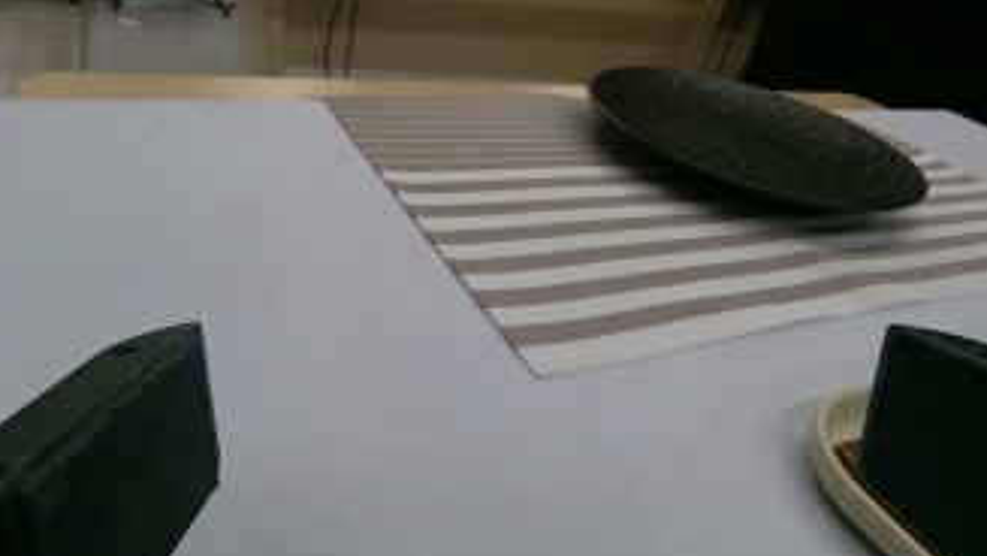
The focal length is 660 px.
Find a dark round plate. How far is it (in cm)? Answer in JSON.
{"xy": [762, 143], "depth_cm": 43.7}
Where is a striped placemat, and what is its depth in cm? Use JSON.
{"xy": [626, 267], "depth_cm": 28.5}
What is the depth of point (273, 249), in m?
0.251
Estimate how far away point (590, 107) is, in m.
0.458
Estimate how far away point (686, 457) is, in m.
0.200
